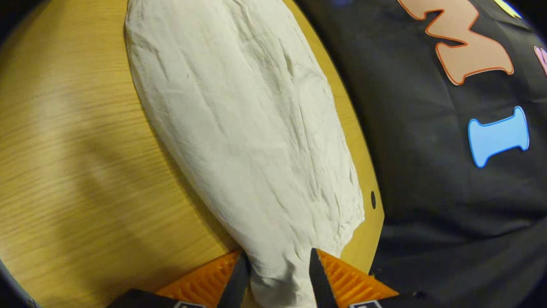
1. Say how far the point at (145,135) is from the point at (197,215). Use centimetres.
6.3 cm
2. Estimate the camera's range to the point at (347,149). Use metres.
0.366 m
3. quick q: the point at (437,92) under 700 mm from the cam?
yep
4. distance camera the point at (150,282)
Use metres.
0.074 m
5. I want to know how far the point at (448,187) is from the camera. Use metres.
0.492 m
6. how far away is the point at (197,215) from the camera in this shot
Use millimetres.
116 mm
